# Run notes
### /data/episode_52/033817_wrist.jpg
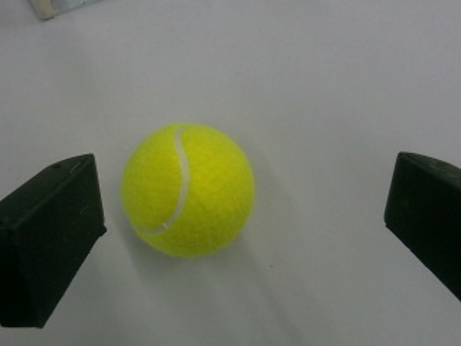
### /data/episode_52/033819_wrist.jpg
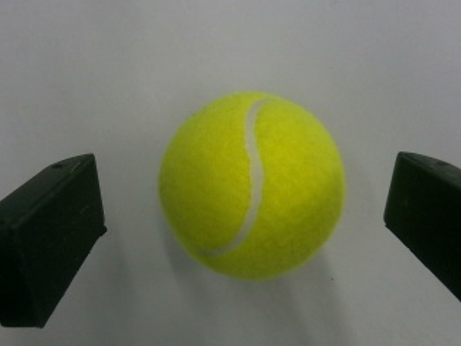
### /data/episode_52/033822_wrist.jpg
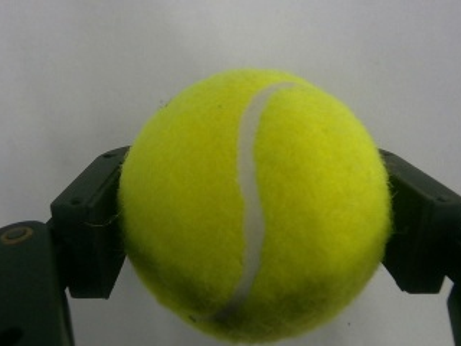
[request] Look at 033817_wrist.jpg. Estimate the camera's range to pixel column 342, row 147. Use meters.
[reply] roughly 0.217 metres
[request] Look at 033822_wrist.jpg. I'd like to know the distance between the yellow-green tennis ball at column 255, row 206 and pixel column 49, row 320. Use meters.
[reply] roughly 0.040 metres
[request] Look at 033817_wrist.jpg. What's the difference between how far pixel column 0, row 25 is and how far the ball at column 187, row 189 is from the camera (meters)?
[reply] roughly 0.099 metres
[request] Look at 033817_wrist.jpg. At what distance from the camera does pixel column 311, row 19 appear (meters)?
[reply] roughly 0.262 metres
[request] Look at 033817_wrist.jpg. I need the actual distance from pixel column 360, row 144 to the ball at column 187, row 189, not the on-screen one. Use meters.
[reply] roughly 0.142 metres
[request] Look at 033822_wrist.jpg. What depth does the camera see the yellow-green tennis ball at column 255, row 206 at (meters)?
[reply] roughly 0.061 metres
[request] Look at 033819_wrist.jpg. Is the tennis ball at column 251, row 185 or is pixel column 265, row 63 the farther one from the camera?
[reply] pixel column 265, row 63
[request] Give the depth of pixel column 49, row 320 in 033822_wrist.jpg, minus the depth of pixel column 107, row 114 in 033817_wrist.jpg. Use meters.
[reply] -0.160 metres
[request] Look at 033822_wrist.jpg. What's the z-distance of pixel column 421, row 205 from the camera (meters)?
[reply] roughly 0.074 metres
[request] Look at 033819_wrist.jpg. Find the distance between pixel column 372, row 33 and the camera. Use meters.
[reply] roughly 0.161 metres
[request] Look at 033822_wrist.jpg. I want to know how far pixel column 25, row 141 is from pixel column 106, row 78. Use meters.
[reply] roughly 0.041 metres
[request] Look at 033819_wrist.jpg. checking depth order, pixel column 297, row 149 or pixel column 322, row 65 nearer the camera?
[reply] pixel column 297, row 149
